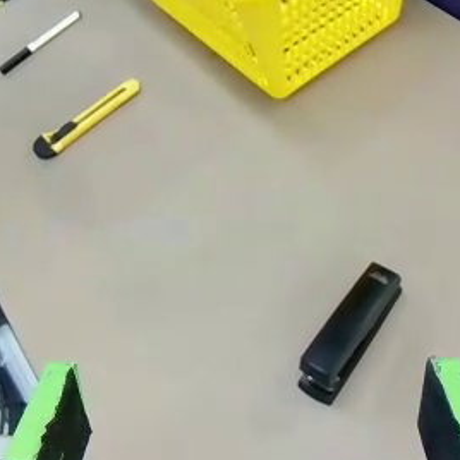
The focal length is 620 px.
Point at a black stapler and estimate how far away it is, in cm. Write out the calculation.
Location: (344, 337)
Endpoints: (307, 394), (387, 270)
Size in pixels = √((387 − 307)² + (394 − 270)²) = 148 px
Physical size ≈ 12.0 cm
Distance from the camera = focal length × physical size / size in pixels = 620 × 12.0 / 148 = 50.3 cm
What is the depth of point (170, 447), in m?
0.481
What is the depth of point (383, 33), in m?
0.699
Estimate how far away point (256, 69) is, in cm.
62.9
